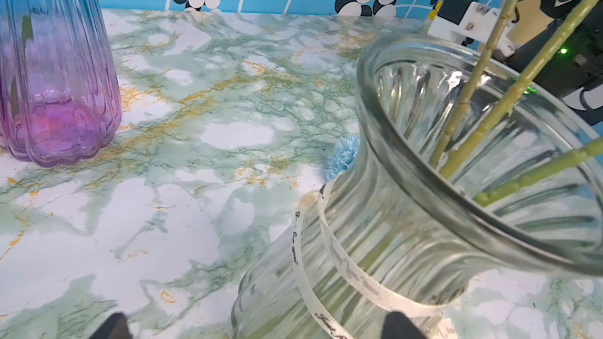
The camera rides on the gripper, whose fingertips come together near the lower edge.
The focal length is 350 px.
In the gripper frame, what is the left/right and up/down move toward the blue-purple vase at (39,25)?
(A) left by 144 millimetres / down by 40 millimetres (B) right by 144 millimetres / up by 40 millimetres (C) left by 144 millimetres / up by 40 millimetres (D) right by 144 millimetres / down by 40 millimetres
(C) left by 144 millimetres / up by 40 millimetres
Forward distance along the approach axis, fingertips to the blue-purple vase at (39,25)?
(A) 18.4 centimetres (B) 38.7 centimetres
(A) 18.4 centimetres
